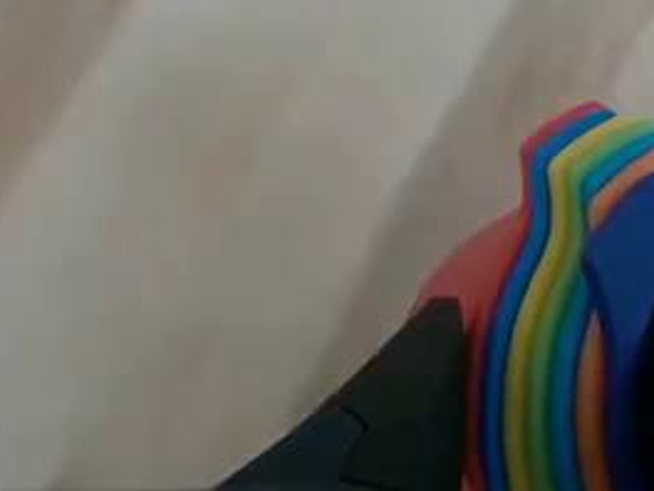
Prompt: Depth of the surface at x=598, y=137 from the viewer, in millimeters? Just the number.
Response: 101

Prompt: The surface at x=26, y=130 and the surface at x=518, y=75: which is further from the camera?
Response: surface at x=518, y=75

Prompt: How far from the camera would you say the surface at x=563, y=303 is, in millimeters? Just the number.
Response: 88

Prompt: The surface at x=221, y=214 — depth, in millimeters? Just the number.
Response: 224

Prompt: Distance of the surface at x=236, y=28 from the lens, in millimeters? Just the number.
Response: 213

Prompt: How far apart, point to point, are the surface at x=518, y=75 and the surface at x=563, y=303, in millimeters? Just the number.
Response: 170

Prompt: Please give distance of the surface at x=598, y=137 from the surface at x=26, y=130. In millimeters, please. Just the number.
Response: 148

